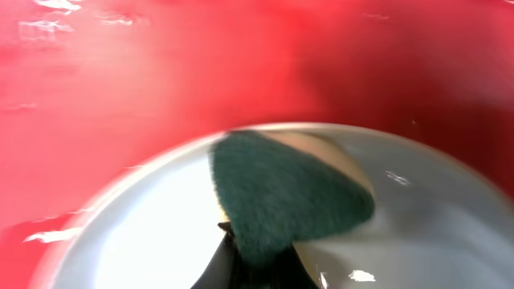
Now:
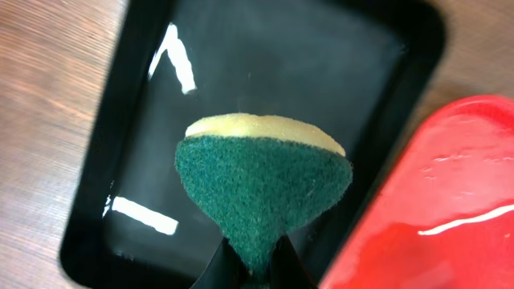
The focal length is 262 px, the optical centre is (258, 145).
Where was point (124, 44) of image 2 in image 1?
out of view
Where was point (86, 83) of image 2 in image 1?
out of view
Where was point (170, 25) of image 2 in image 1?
out of view
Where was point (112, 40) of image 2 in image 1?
out of view
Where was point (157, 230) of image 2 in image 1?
out of view
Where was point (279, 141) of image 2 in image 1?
moved
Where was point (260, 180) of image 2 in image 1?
moved
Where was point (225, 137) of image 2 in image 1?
moved
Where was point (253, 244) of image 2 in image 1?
moved
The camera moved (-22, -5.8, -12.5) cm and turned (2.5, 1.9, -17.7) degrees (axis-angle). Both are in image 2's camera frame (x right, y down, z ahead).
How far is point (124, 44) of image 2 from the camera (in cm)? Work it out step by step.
Same point in image 1: out of view, so can't triangulate
Estimated depth ≈ 16.4 cm
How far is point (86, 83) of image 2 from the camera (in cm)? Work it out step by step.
Same point in image 1: out of view, so can't triangulate
Estimated depth ≈ 20.1 cm
